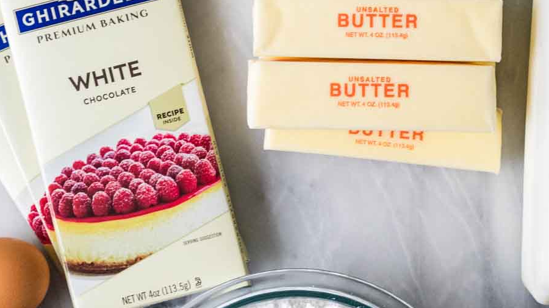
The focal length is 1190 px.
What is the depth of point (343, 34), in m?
0.566
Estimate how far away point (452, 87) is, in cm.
56.4
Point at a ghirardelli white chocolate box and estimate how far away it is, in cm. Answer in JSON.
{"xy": [119, 128], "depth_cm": 58.5}
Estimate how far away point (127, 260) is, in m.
0.583
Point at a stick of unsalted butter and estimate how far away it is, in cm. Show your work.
Location: (376, 27)
Edges: (254, 22), (501, 31)
Size in the image = sqrt((501 - 254)**2 + (31 - 22)**2) = 247 px
Real size ~ 11.8 cm
Distance = focal length * real size / size in the image = 1190 * 11.8 / 247 = 56.9 cm
